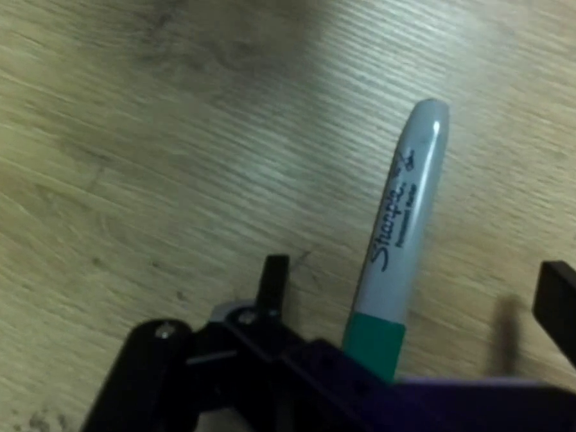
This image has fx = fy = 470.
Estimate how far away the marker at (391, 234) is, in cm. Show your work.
Actual span ≈ 1.8 cm
Opposite edges: (373, 230), (423, 243)
Span in pixels = √((423 − 373)² + (243 − 230)²) = 52 px
Depth = focal length × actual span / span in pixels = 470 × 1.8 / 52 = 16.3 cm
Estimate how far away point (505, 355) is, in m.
0.178
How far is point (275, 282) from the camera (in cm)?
13.5
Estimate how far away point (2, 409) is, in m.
0.172
